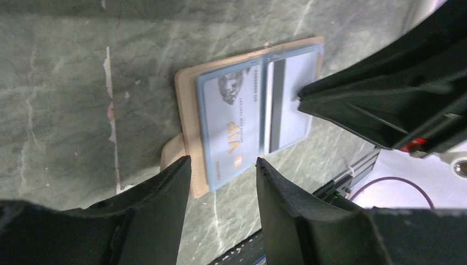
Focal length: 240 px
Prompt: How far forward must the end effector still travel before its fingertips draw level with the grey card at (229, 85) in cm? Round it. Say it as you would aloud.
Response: five centimetres

